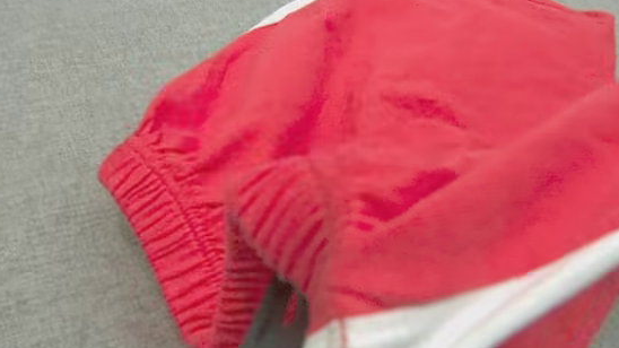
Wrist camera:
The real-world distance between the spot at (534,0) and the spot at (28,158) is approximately 308 millimeters.
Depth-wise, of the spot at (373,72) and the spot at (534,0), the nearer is the spot at (373,72).
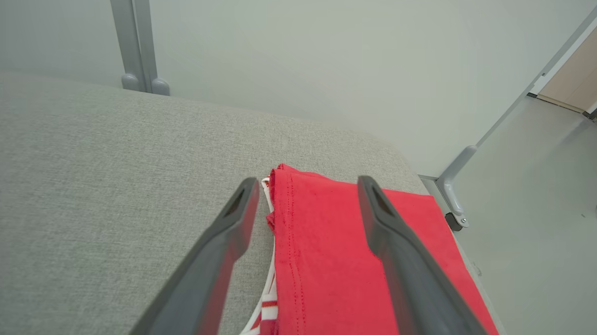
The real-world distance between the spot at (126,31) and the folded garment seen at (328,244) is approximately 626 millimeters.
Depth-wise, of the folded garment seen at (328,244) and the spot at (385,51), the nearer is the folded garment seen at (328,244).
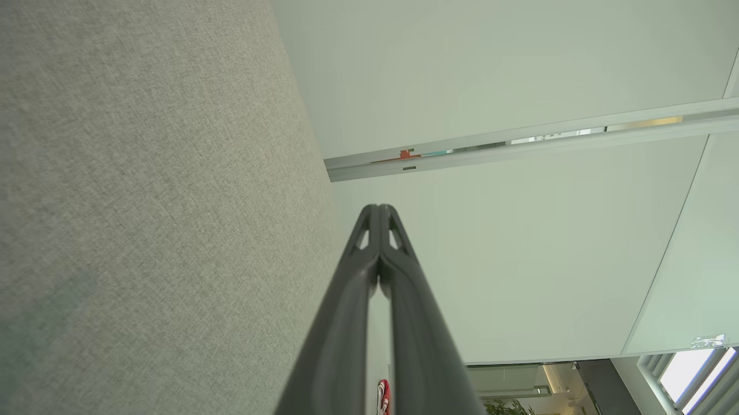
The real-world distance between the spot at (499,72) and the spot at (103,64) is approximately 685 millimeters.
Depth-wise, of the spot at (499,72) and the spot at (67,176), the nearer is the spot at (67,176).
